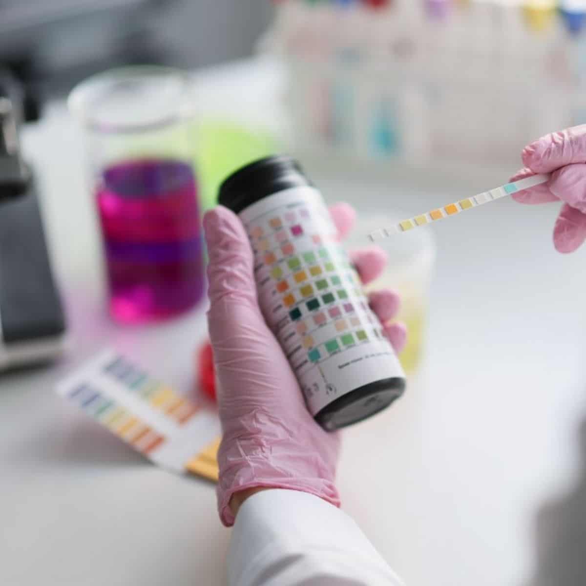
The real-world width of the test strip bottle at (313, 294) is close to 4.4 cm.
The color comparison chart card at (146, 414) and the pink latex glove at (269, 375) differ in depth, and the closer of them is the pink latex glove.
The physical width of the pink latex glove at (269, 375) comes out to 7.9 cm.
At its longest, the test strip bottle at (313, 294) measures roughly 12.0 cm.
